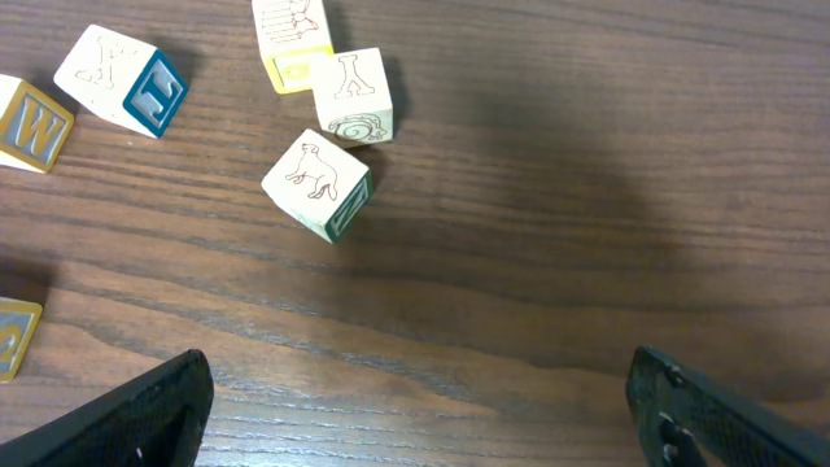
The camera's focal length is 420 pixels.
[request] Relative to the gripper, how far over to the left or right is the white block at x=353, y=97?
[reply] 2.4 cm left
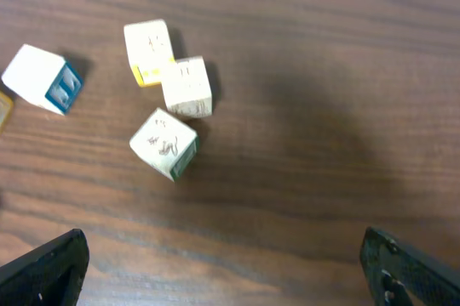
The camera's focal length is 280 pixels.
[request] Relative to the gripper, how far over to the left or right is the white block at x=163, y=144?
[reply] 3.3 cm left
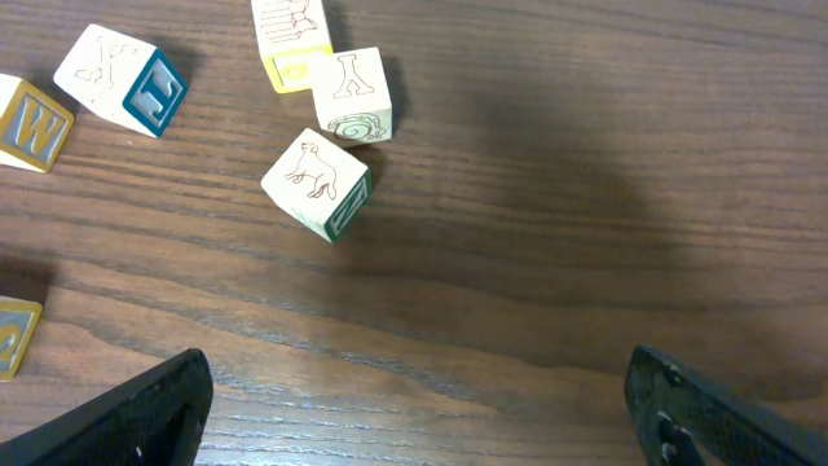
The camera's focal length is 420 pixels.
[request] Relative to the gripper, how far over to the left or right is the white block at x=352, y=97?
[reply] 2.4 cm left
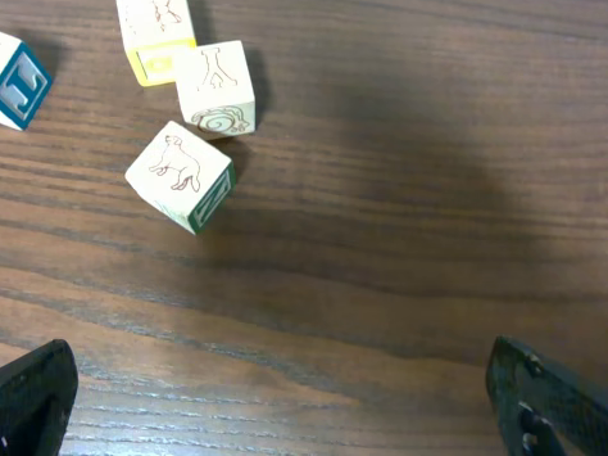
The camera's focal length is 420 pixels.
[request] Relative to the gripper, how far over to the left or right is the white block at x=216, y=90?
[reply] 2.4 cm left
